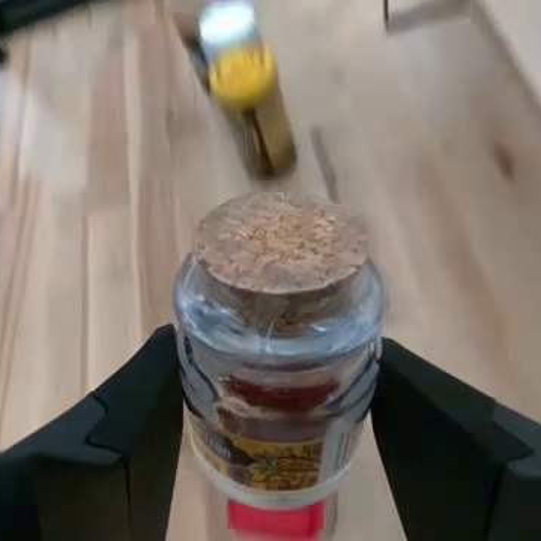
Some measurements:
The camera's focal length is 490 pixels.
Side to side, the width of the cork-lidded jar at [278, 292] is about 34 millimeters.
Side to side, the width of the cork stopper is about 27 millimeters.
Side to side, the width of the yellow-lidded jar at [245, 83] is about 42 millimeters.
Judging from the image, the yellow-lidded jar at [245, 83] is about 104 millimeters long.
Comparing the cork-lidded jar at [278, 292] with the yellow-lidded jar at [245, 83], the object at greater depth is the yellow-lidded jar.
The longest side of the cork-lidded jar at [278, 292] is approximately 65 millimeters.
